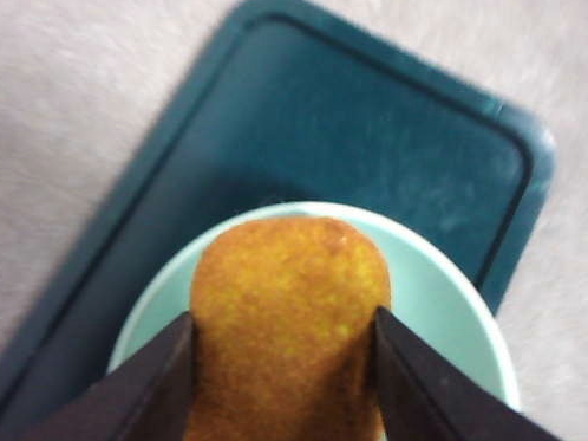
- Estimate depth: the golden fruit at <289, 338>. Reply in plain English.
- Somewhere near 10.9 cm.
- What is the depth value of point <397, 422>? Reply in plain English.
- Approximately 10.3 cm.
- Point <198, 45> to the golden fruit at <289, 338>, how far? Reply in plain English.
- That's roughly 18.2 cm.
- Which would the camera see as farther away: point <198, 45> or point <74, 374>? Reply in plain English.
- It would be point <198, 45>.
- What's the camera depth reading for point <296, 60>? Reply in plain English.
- I'd say 24.9 cm.
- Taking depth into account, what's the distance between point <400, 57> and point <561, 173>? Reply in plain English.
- It comes to 9.0 cm.
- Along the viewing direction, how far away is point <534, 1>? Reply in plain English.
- 26.7 cm from the camera.
